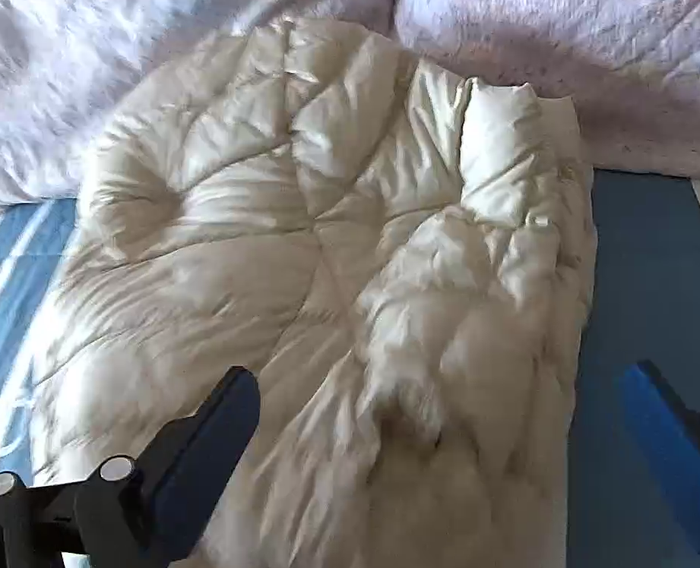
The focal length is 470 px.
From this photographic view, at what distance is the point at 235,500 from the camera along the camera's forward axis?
133mm

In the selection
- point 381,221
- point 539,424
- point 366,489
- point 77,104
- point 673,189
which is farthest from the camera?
point 77,104

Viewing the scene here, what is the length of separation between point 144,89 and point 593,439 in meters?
0.32

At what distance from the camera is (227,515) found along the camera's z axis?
132 mm

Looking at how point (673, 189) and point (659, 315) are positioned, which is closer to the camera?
point (659, 315)

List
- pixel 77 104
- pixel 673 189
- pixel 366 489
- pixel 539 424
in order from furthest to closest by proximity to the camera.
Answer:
pixel 77 104, pixel 673 189, pixel 539 424, pixel 366 489

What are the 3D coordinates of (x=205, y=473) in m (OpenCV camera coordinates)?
(-0.031, 0.040, 0.090)

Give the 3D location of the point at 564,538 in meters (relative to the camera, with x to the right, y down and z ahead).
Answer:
(0.088, 0.116, 0.170)

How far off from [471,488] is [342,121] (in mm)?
164

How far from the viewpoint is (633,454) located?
0.591 ft

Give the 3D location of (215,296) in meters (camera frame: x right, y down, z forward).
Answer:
(-0.052, 0.005, 0.177)

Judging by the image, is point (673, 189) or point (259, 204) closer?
point (259, 204)

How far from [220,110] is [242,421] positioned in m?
0.17

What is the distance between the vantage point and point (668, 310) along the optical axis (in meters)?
0.21

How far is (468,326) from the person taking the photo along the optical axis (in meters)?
0.15

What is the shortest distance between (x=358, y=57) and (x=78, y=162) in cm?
34.5

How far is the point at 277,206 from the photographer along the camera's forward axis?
0.21m

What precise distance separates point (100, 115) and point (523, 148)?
392 millimetres

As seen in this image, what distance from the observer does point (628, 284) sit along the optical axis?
231 mm

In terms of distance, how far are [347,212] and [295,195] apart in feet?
0.09

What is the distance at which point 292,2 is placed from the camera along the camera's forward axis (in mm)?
302

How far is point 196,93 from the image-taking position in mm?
241

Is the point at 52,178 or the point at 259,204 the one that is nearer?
the point at 259,204
